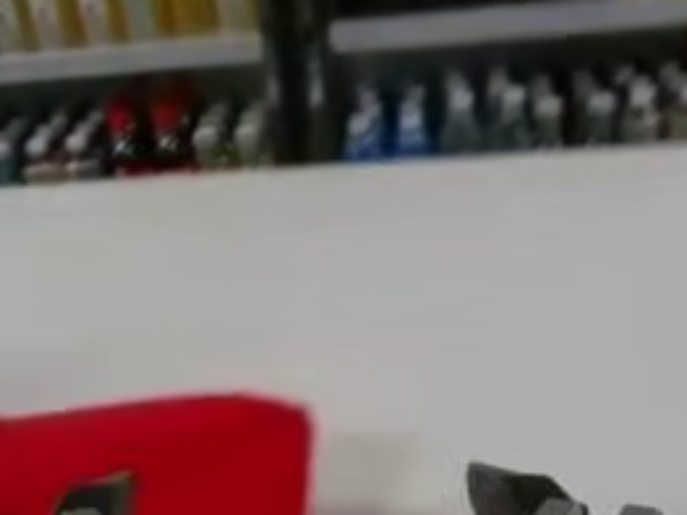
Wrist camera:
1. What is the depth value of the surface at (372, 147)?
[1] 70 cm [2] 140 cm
2
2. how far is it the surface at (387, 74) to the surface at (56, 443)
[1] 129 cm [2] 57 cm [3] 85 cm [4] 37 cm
1
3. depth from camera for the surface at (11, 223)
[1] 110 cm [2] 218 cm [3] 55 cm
3
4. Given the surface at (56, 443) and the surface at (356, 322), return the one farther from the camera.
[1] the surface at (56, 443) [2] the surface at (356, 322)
2
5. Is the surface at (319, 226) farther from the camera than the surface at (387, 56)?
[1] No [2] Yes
1
